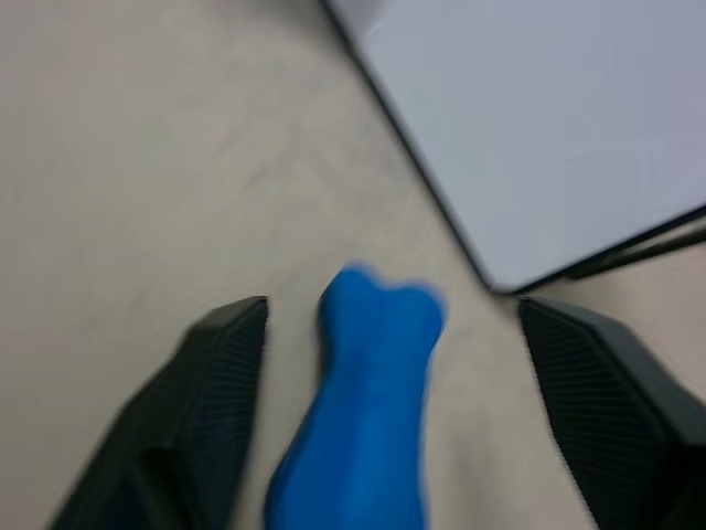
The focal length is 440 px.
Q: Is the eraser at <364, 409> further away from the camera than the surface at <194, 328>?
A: yes
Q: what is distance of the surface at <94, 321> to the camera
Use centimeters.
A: 9.8 cm
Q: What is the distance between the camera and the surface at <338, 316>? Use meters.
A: 0.130 m
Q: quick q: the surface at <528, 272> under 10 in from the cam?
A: yes
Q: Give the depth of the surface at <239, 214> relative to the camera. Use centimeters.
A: 14.3 cm
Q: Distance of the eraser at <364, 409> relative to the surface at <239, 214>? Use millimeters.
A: 74 mm
